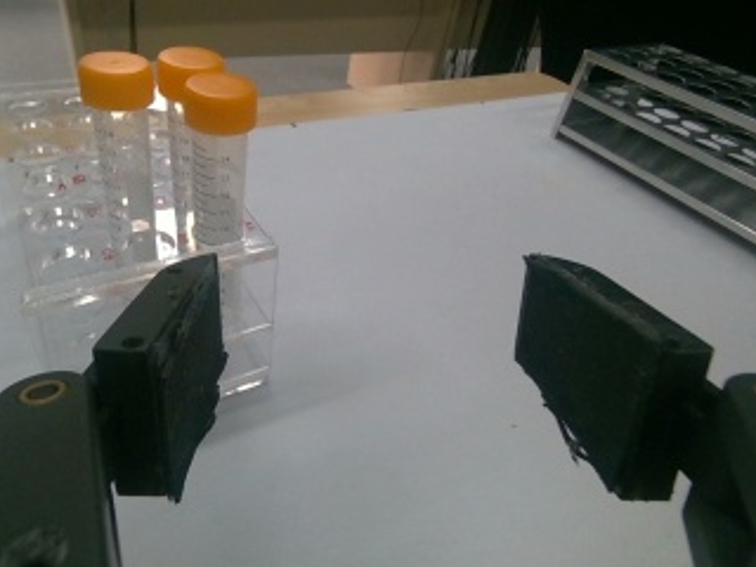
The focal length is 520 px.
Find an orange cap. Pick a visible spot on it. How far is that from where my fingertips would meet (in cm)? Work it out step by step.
Where the fingertips would meet: pixel (363, 292), depth ≈ 11.2 cm
Orange cap: pixel (114, 72), depth ≈ 14.5 cm
Ahead = object depth - fingertip depth = 14.5 - 11.2 = 3.3 cm
Right of the fingertips ≈ -6.8 cm
Down from the fingertips ≈ -6.2 cm
Straight-line distance = √(ahead² + right² + down²) = √(3.3² + (-6.8)² + (-6.2)²) = 9.8 cm
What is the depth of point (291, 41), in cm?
152.2
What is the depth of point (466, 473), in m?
0.197
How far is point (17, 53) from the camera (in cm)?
220.4
